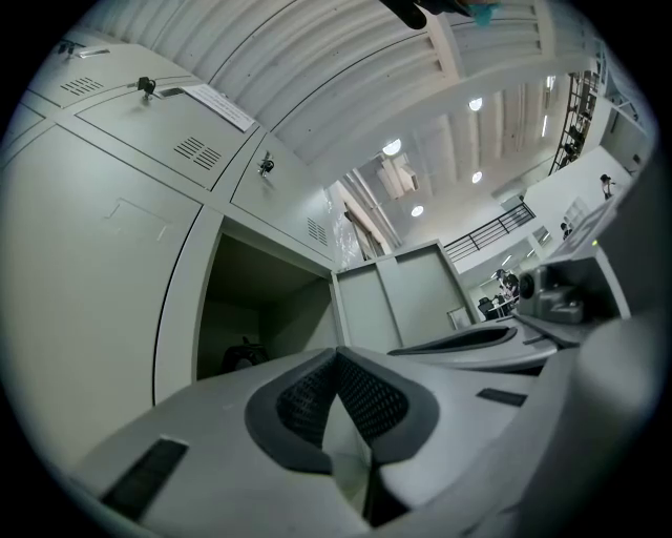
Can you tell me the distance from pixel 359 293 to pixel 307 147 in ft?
5.328

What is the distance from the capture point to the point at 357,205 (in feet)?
14.488

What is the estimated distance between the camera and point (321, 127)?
3.867ft

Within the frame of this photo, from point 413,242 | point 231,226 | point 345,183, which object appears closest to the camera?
point 231,226

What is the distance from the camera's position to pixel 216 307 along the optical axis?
1.444 feet

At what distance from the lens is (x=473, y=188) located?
14.354 feet

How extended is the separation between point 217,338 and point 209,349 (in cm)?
4.3

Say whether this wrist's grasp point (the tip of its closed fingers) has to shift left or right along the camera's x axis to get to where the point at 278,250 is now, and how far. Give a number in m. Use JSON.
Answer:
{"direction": "left", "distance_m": 0.105}

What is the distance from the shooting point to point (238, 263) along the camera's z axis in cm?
27.7

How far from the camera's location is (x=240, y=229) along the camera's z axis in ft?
0.671

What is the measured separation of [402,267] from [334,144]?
1.556m

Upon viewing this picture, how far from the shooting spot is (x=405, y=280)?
30.6 centimetres

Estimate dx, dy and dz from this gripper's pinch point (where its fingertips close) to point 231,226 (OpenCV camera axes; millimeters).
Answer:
(-153, -111, 84)

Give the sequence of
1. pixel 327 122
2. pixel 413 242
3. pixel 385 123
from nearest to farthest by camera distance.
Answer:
1. pixel 385 123
2. pixel 327 122
3. pixel 413 242

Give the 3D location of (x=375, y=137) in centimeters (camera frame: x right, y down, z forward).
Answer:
(34.1, -112.3, 111.1)

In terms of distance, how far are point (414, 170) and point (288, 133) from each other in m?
4.415

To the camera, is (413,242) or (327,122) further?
(413,242)

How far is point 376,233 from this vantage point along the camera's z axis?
5527 millimetres

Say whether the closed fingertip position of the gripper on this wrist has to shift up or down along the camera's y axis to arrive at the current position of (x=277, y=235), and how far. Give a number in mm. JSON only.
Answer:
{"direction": "up", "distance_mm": 107}

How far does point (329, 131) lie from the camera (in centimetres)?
122.3

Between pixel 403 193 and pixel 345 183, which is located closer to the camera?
pixel 345 183

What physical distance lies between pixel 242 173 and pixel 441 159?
5.840m

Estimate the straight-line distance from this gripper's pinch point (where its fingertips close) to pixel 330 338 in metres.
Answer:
0.269

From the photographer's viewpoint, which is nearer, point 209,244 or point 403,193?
point 209,244

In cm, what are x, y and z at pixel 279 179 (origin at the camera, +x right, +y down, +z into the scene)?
(-13.4, -21.4, 34.2)

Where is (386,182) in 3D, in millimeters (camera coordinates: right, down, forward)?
(1582, -2642, 4415)

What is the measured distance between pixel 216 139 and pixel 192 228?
22.3 centimetres
